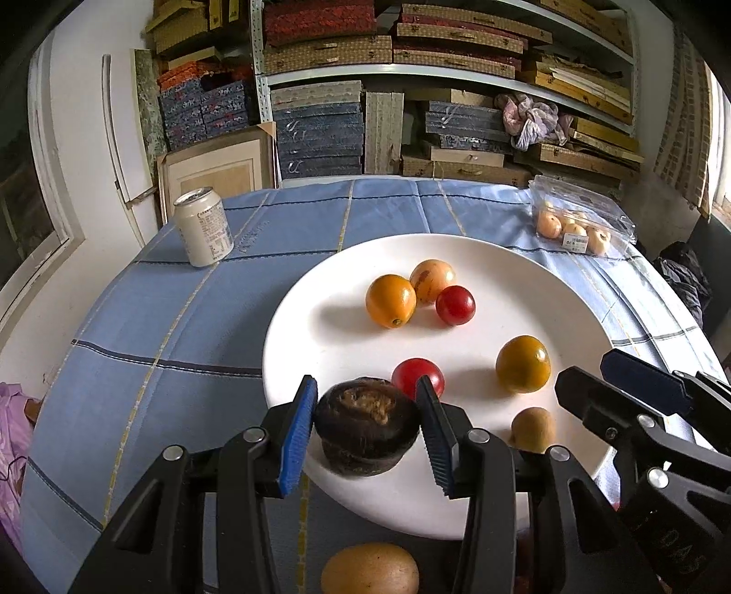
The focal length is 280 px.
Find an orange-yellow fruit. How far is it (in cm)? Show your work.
Position in the image: (392, 295)
Edges: (379, 324), (402, 277)
Size in pixels = √((402 − 379)² + (324 − 277)²) = 52 px
True size ≈ 3.7 cm
Depth = focal length × true size ÷ size in pixels = 280 × 3.7 ÷ 52 = 19.9 cm
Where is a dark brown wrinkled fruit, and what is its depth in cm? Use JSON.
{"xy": [366, 421], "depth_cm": 9.7}
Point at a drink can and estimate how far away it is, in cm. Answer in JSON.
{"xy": [199, 215], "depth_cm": 26.2}
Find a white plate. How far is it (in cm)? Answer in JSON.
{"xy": [323, 335], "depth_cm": 20.6}
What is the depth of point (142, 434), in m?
0.15
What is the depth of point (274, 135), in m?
0.97
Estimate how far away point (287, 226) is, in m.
0.37
